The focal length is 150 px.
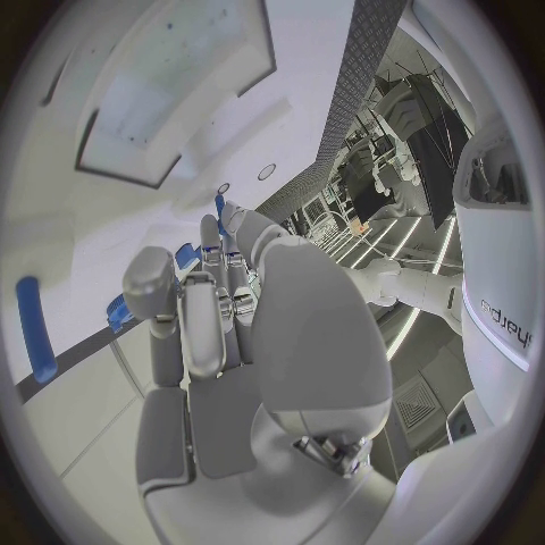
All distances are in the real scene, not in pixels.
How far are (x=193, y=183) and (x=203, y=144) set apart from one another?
3.0cm

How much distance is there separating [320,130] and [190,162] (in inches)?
5.73

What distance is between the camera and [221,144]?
0.08 metres

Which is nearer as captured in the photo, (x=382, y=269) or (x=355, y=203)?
(x=382, y=269)

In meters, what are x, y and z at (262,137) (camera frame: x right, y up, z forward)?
(-0.003, 0.081, 0.099)

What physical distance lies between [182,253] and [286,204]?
0.30m

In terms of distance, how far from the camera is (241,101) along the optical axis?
0.06 meters

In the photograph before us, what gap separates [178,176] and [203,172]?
18 mm

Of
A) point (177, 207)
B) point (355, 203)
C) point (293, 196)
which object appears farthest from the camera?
point (355, 203)

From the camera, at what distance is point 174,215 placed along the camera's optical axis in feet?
0.36

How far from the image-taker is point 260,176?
15.2 cm

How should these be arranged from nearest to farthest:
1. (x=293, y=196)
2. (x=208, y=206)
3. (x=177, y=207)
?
(x=177, y=207), (x=208, y=206), (x=293, y=196)

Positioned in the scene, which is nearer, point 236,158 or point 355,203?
point 236,158

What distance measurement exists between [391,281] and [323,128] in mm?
401

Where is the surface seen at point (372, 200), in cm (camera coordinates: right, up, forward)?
(195.0, 105.9, 230.3)

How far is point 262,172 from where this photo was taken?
0.15 meters

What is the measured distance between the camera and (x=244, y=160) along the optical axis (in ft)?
0.36

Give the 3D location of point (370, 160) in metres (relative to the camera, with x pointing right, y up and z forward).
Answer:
(1.290, 1.112, 1.452)

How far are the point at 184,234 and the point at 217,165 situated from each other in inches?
3.14

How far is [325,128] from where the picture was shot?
0.473 feet

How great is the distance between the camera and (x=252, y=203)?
0.21 metres

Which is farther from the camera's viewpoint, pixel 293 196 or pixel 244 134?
pixel 293 196

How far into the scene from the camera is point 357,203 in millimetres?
2382
